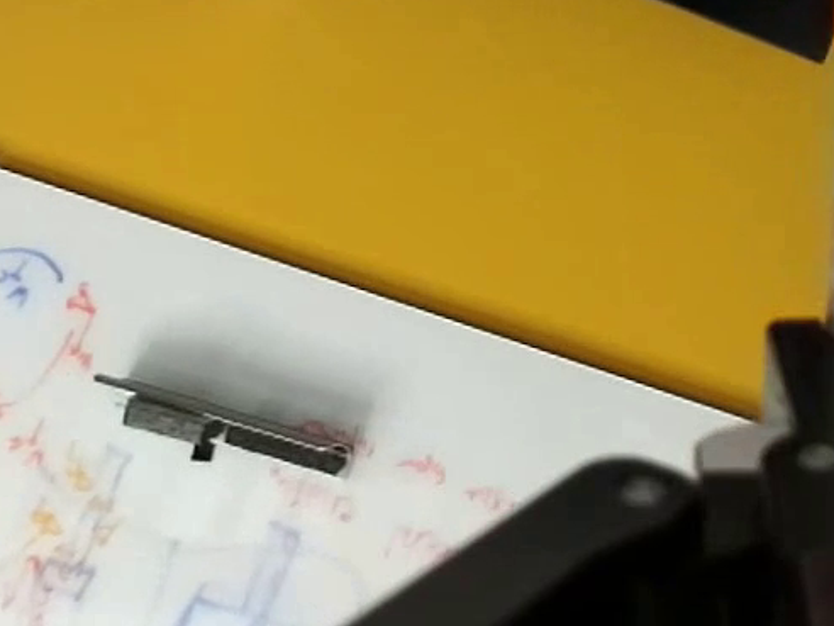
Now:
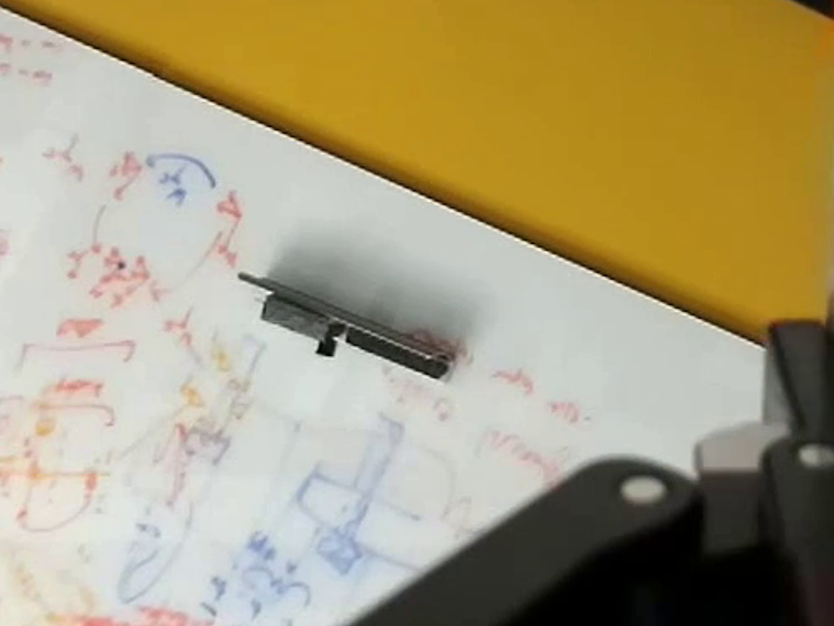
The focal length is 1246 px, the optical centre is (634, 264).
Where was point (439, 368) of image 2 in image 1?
[336, 463]
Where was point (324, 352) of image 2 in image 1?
[201, 456]
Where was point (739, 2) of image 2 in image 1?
[638, 37]
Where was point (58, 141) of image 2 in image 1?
out of view
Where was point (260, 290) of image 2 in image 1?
[120, 393]
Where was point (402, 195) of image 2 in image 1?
[280, 274]
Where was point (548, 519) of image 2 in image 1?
on the gripper
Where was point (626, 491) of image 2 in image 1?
on the gripper
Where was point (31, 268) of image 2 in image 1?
out of view
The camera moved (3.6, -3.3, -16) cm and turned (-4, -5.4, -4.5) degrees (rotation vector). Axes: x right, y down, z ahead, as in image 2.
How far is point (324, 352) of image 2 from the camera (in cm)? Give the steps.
Match in image 1: (201, 456)
Lens distortion: small
Without the rotation = (201, 456) rotated by (4, 5.4, 4.5) degrees = (322, 335)
Shift in y = 335 − 352 = -17 px
Pixels from centre = 335 − 264 = 71 px
Depth = (focal length × move down − pixels from centre × move ahead) ÷ shift = (1246 × (-3.3) − 71 × (-16)) ÷ (-17) = (-4111.8 − (-1136)) ÷ (-17) = -2975.8 ÷ (-17) = 175.0 cm
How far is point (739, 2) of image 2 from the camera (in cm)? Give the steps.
Match in image 1: (638, 37)
Lens distortion: small
Without the rotation = (638, 37) rotated by (4, 5.4, 4.5) degrees = (778, -50)
Shift in y = -50 − 2 = -52 px
Pixels from centre = -50 − 264 = -314 px
Depth = (focal length × move down − pixels from centre × move ahead) ÷ shift = (1246 × (-3.3) − (-314) × (-16)) ÷ (-52) = (-4111.8 − 5024) ÷ (-52) = -9135.8 ÷ (-52) = 175.7 cm
